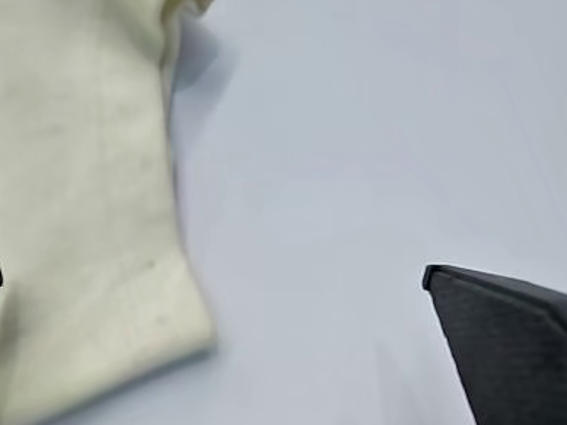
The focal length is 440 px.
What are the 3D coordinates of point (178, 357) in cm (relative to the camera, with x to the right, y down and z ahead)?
(-2.7, 3.8, 11.2)

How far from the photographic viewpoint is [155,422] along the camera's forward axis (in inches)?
4.24

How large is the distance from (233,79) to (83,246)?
0.07 m

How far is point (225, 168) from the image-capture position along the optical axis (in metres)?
0.14

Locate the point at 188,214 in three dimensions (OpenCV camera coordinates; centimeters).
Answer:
(-2.8, 0.1, 12.9)

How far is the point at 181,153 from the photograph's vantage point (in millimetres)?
135

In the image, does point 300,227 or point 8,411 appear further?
point 300,227

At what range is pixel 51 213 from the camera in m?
0.11

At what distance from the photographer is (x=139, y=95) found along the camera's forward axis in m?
0.13

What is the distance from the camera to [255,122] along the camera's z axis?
148mm

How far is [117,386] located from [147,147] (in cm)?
6.7

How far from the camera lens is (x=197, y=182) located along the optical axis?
134mm

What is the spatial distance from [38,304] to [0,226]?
0.079 ft

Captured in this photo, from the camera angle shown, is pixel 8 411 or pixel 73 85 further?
pixel 73 85

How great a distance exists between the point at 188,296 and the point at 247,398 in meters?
0.03

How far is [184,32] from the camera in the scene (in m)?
0.15

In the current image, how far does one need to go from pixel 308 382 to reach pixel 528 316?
6.7 cm

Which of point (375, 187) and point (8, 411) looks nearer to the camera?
point (8, 411)

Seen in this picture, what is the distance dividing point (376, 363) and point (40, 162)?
113 millimetres

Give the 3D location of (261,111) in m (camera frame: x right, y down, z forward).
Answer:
(-0.008, -0.034, 0.150)

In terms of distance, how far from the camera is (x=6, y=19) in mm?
127
